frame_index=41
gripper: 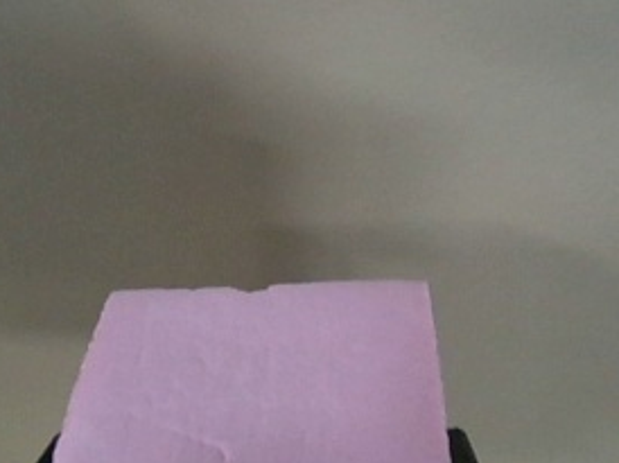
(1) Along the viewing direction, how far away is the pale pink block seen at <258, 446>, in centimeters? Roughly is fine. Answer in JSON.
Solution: {"estimate_cm": 13}
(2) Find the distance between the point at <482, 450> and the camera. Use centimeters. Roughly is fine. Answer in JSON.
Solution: {"estimate_cm": 26}
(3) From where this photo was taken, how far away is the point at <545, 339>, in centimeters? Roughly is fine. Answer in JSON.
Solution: {"estimate_cm": 24}
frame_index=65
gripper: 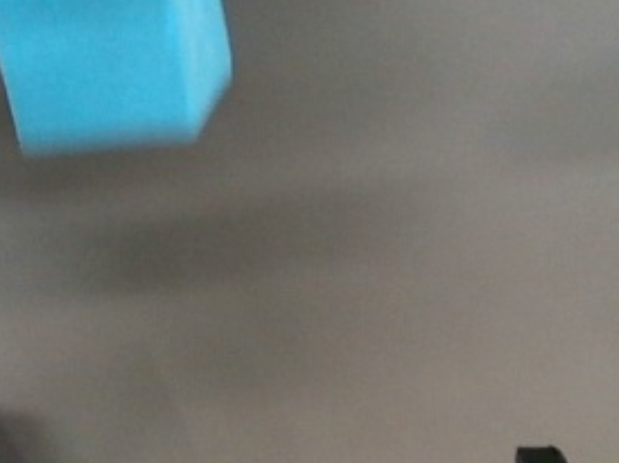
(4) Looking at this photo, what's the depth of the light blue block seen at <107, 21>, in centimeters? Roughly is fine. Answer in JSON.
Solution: {"estimate_cm": 25}
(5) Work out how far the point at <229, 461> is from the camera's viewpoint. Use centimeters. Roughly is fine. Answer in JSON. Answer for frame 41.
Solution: {"estimate_cm": 13}
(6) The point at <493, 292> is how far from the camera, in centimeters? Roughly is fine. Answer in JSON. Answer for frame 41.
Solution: {"estimate_cm": 23}
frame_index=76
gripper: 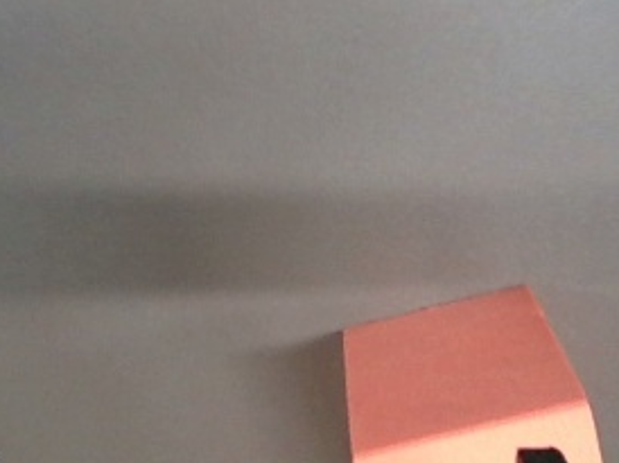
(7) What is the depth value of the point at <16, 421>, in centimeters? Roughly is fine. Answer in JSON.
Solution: {"estimate_cm": 29}
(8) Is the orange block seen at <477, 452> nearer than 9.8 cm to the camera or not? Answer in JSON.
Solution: {"estimate": false}
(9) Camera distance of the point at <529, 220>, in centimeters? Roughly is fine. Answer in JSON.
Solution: {"estimate_cm": 26}
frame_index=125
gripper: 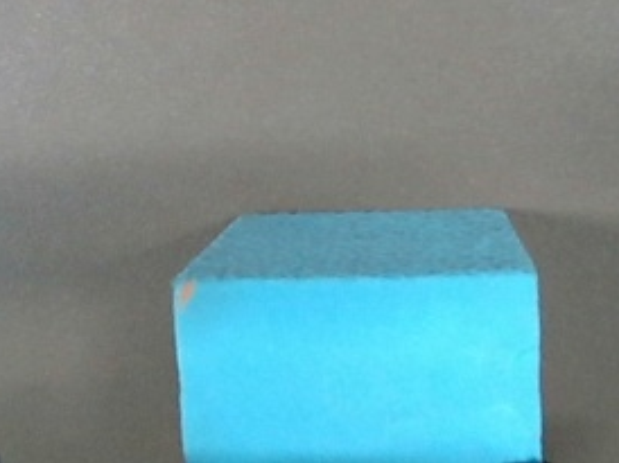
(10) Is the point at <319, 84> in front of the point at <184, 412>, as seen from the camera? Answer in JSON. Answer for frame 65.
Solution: {"estimate": true}
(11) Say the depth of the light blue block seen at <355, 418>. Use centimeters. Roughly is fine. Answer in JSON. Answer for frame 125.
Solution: {"estimate_cm": 14}
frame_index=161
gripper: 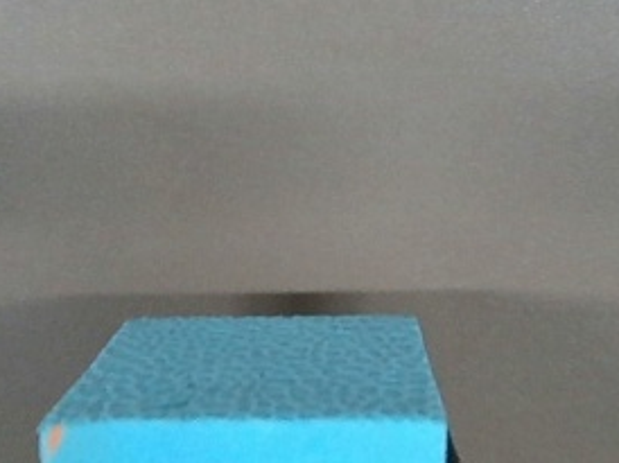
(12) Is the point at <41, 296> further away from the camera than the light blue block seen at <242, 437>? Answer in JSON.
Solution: {"estimate": true}
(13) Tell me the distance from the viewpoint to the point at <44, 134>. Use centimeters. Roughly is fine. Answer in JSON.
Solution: {"estimate_cm": 21}
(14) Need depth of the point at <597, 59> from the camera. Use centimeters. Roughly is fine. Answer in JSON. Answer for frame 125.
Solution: {"estimate_cm": 18}
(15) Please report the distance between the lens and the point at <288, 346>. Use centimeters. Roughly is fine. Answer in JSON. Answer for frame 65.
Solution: {"estimate_cm": 37}
